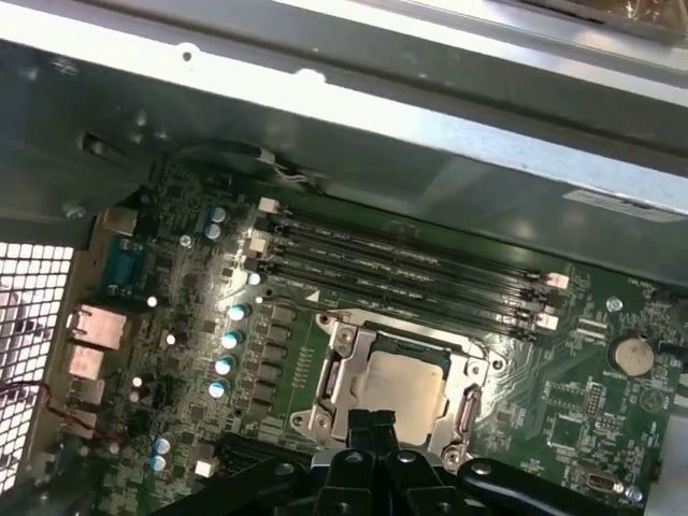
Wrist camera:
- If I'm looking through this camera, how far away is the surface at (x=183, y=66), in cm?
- I'd estimate 7.8 centimeters.
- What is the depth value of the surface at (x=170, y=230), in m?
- Depth: 0.227 meters.
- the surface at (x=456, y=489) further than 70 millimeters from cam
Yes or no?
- Yes
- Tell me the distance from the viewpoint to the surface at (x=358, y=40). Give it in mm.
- Approximately 75 millimeters.
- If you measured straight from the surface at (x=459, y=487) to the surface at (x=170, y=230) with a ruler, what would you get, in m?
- Around 0.186 meters, point to point.
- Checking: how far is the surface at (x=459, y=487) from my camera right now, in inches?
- I'd estimate 4.1 inches.
